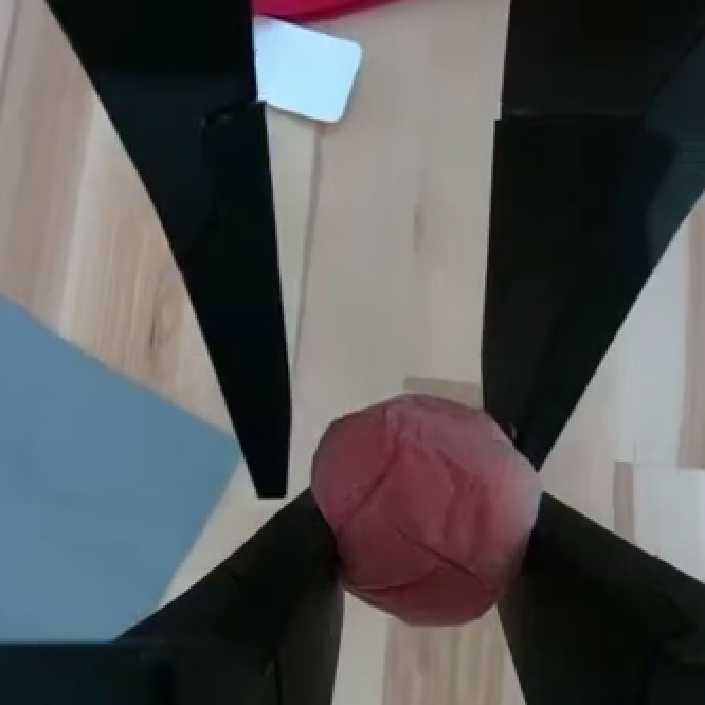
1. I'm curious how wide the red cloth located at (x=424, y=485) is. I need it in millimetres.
26 mm
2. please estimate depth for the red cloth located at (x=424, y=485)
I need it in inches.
3.3 in
